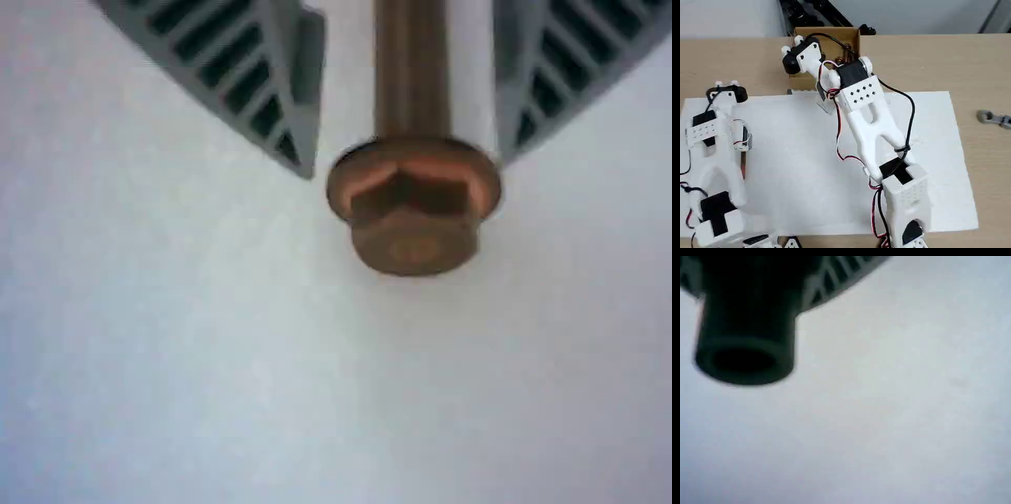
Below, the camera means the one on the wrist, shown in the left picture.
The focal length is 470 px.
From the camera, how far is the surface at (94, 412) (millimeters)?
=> 179mm
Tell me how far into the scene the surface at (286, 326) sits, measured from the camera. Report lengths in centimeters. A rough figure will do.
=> 16cm
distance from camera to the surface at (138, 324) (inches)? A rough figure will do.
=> 6in
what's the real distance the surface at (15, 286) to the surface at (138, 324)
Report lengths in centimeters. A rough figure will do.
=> 4cm
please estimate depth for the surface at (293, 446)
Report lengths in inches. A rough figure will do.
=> 7in
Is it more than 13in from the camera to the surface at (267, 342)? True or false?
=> false
